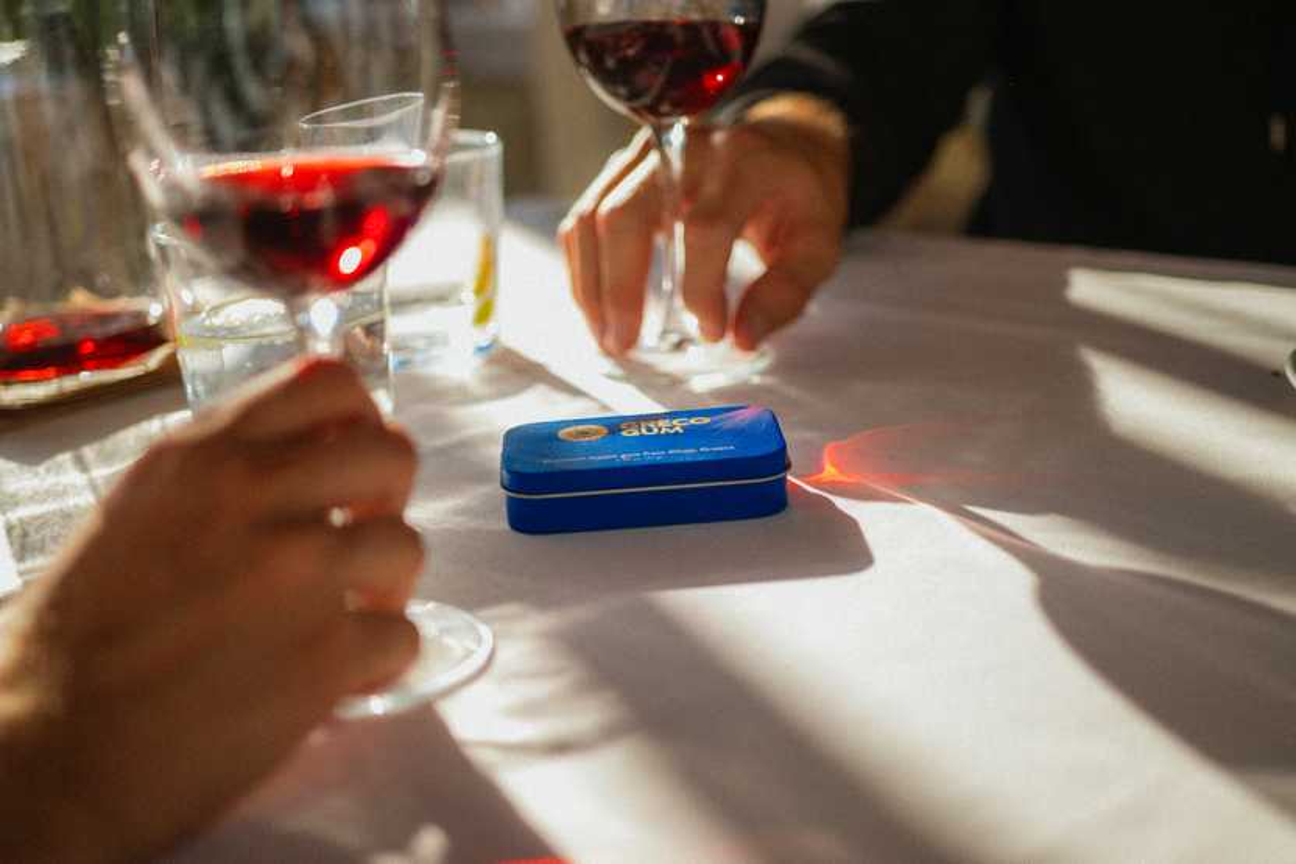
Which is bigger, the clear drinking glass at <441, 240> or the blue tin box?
the clear drinking glass
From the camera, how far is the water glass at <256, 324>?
around 69.4 centimeters
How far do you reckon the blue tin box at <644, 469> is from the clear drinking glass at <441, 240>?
around 20.6 centimeters
